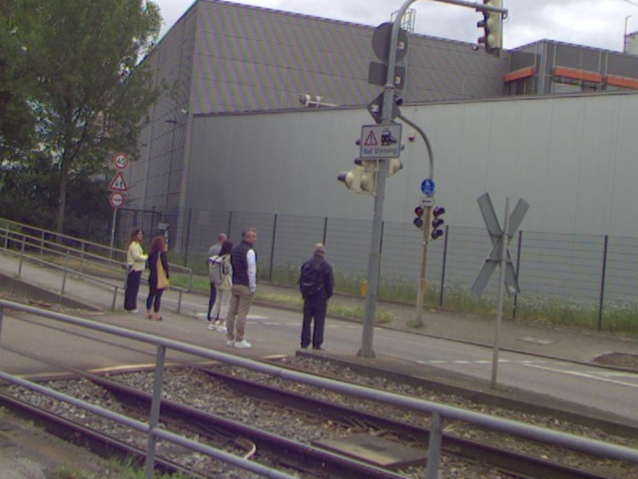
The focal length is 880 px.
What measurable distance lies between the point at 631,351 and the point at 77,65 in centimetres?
2147

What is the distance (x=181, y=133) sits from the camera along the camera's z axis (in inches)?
1692

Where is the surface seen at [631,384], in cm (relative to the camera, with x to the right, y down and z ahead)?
(533, 239, 1584)

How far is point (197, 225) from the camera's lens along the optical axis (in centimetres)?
4072

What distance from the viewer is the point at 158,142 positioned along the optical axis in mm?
49132

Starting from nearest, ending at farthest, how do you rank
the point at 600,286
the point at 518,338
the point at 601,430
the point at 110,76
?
the point at 601,430
the point at 518,338
the point at 600,286
the point at 110,76

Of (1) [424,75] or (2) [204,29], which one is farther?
(1) [424,75]

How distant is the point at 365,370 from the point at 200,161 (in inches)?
1183

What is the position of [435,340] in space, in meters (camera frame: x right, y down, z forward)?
(2.66, 2.29, 21.07)

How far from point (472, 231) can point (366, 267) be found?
4794 millimetres

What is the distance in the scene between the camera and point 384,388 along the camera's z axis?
1157 cm

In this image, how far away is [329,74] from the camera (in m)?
43.8

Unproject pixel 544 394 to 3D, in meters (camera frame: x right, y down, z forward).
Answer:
(3.10, 2.06, 12.67)

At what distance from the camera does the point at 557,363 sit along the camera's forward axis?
61.8 feet

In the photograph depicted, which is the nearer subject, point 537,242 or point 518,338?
point 518,338

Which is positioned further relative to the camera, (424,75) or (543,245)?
(424,75)

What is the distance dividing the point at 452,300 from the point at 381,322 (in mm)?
4840

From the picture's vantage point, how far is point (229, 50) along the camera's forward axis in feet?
138

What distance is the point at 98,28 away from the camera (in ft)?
112

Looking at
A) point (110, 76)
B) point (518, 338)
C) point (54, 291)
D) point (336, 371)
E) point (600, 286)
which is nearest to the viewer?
point (336, 371)

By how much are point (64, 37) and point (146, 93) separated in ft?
13.4

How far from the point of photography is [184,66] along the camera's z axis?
4365 centimetres

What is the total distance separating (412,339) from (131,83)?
1850 centimetres
